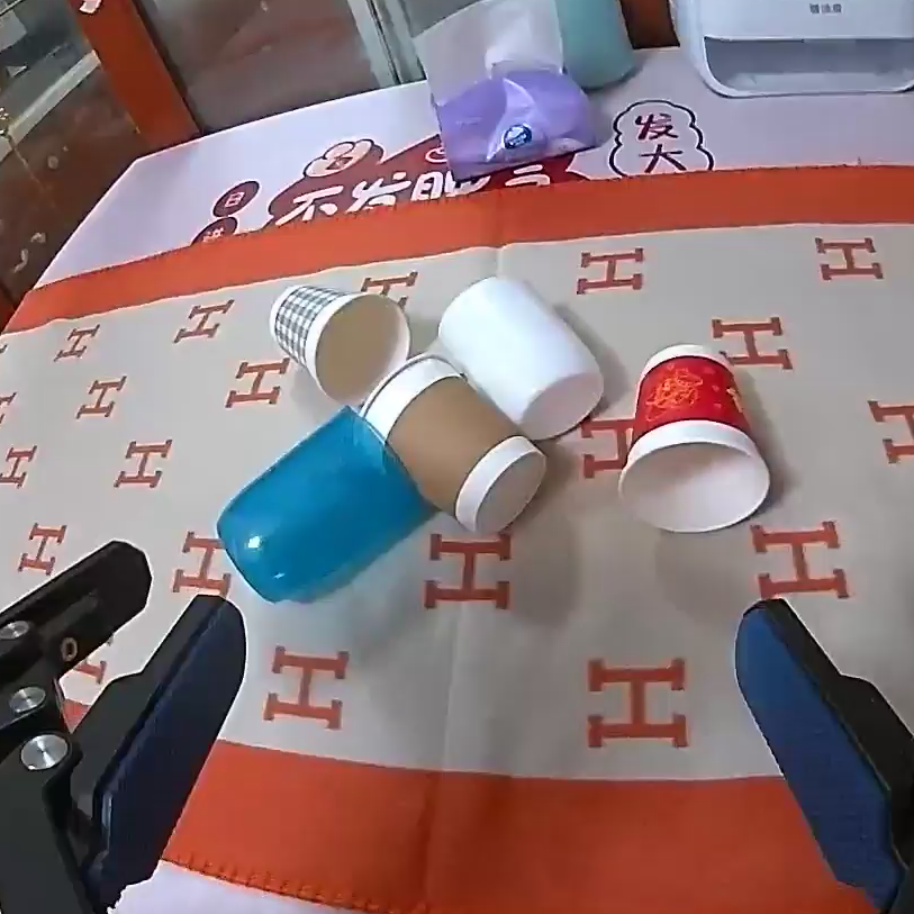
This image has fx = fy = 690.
Operator: Looking at the picture, what's the actual width of the blue cup located at (x=337, y=501)?
[a] 23.3 cm [b] 4.3 cm [c] 7.5 cm [d] 13.2 cm
Robot: [c]
